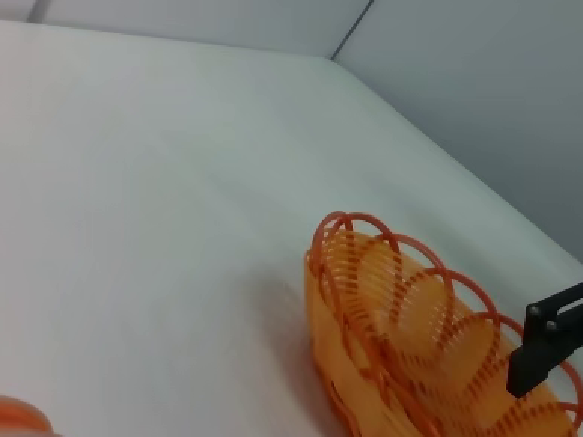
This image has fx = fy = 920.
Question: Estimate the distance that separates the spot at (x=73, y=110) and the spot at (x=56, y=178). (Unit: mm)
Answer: 73 mm

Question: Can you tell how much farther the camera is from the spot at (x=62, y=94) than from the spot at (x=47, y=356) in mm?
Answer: 168 mm

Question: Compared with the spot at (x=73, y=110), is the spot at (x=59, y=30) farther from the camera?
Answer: Yep

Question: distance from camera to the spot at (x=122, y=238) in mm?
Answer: 399 mm

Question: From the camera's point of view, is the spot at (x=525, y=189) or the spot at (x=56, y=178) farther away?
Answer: The spot at (x=525, y=189)

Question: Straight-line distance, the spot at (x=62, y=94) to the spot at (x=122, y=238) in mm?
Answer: 118 mm

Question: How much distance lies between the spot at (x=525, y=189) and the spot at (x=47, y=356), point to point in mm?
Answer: 595 mm

